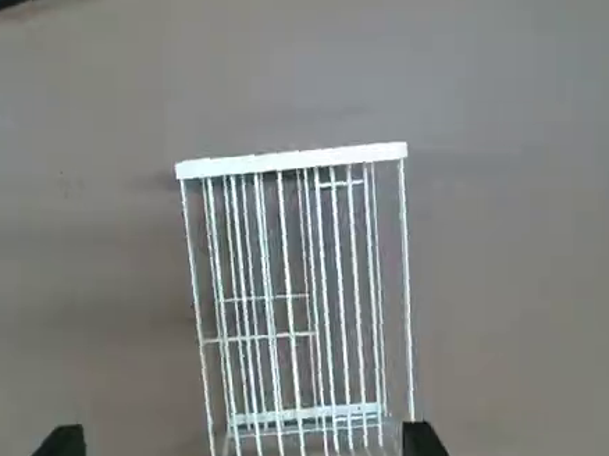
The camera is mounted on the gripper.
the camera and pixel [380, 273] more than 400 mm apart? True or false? true
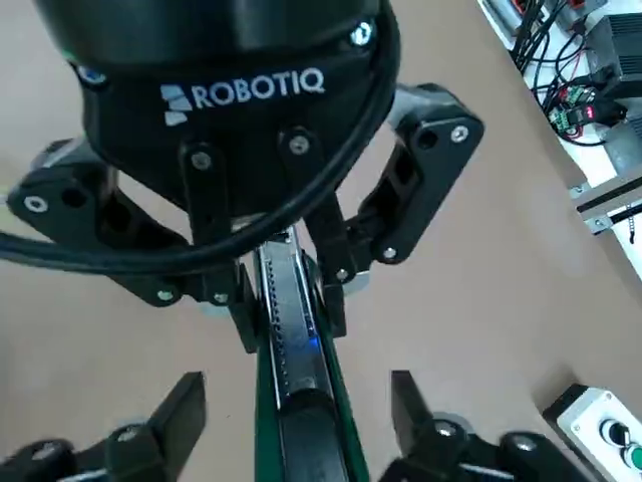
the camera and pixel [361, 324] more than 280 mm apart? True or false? true
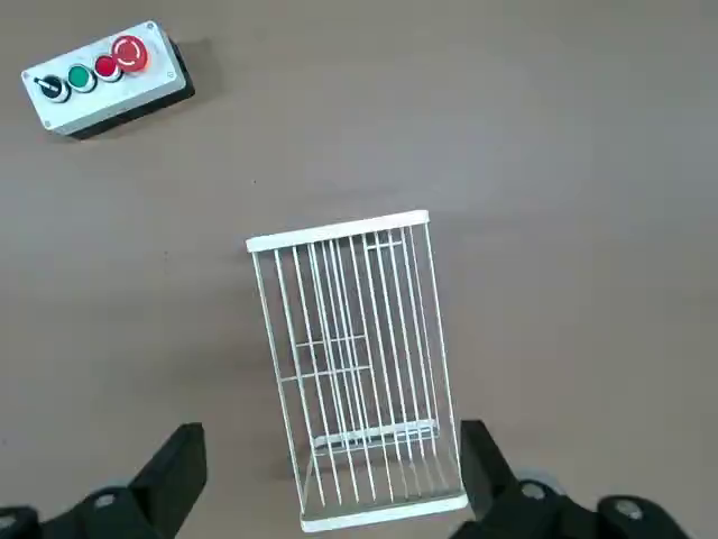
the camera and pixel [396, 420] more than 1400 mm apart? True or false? false
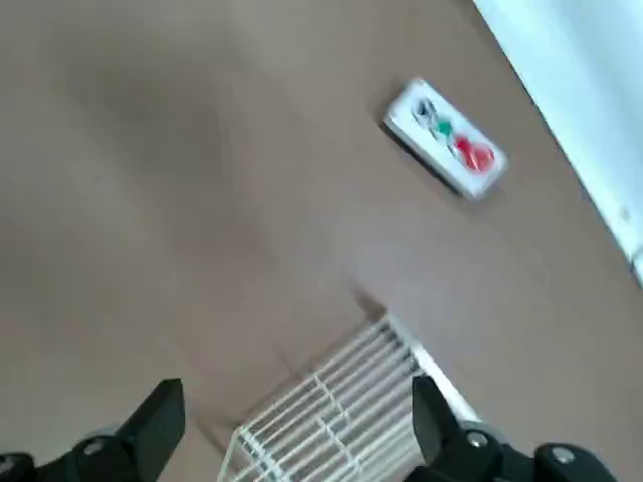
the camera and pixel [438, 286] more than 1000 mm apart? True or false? false
